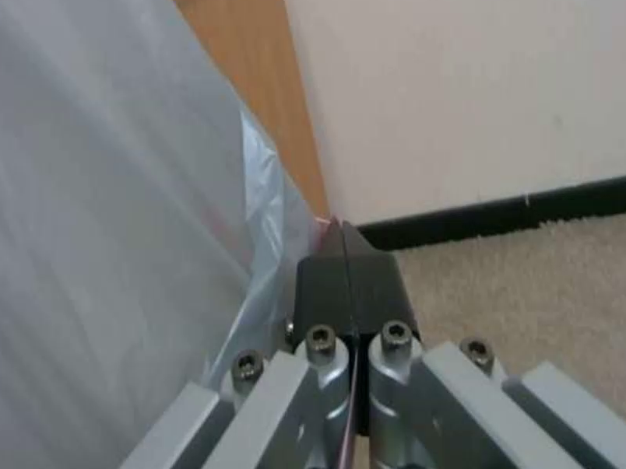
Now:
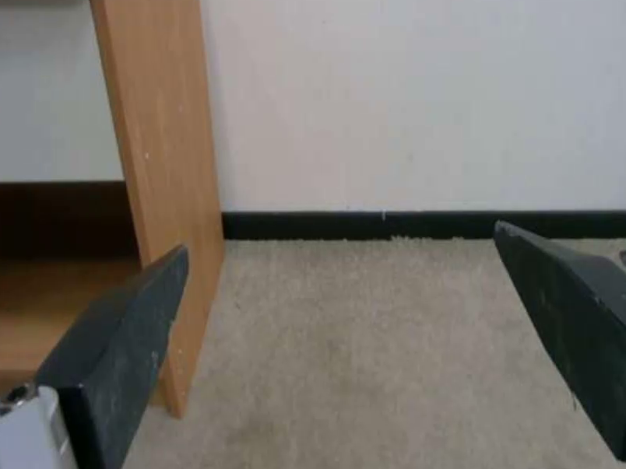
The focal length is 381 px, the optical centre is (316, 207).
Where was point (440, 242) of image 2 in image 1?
[610, 219]
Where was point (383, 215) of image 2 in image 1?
[526, 199]
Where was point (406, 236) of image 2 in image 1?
[560, 220]
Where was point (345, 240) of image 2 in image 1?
[479, 238]
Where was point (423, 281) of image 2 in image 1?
[595, 275]
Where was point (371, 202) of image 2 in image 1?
[509, 187]
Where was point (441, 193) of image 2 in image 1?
[606, 156]
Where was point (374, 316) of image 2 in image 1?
[534, 330]
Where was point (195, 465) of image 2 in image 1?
out of view
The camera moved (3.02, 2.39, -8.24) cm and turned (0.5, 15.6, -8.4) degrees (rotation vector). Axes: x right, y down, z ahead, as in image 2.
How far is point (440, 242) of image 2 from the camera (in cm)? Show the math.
Match in image 1: (610, 219)
Lens distortion: small, but non-square pixels can throw off triangulation
Depth by eye ≈ 85.7 cm
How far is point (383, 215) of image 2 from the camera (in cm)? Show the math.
Match in image 1: (526, 199)
Lens distortion: small
Corrected for the turn = (526, 199) rotated by (-0.5, -15.6, 8.4) degrees = (405, 224)
Disparity in x = 405 − 383 = 22 px
Pixels from centre = 405 − 316 = 89 px
Depth = (focal length × move right − pixels from centre × move ahead) / disparity = (381 × 3.02 − 89 × (-8.24)) / 22 = (1150.62 − (-733.36)) / 22 = 1883.98 / 22 = 85.6 cm
